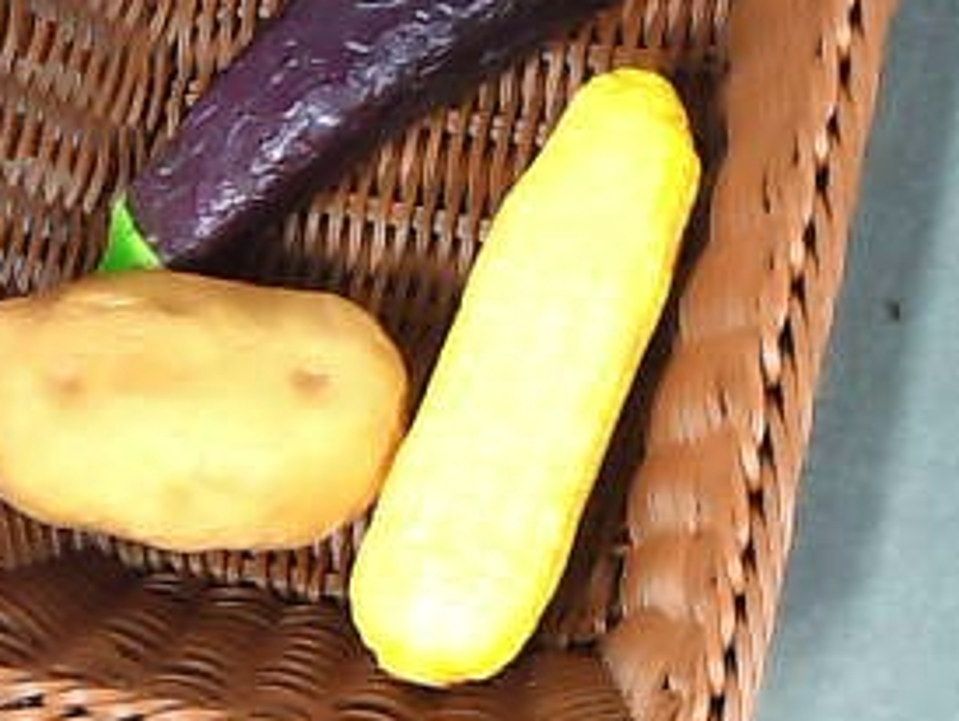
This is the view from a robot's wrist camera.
**Depth check: which is nearer the camera, the potato at x=183, y=414 or the basket at x=379, y=264? Tell me briefly.**
The potato is nearer.

**Measure longest side of the corn at x=533, y=376. I need it in cm. Tell me briefly.**
My estimate is 13.5 cm.

**Let me know the depth of the corn at x=533, y=376. I need it in cm. Tell me briefly.**
31.5 cm, roughly.

**Range to the eggplant at x=414, y=15, in cm? Tell me briefly.**
Maybe 32.7 cm.

**Width of the corn at x=533, y=376 please. I need it in cm. Tell me briefly.**
It's about 3.8 cm across.

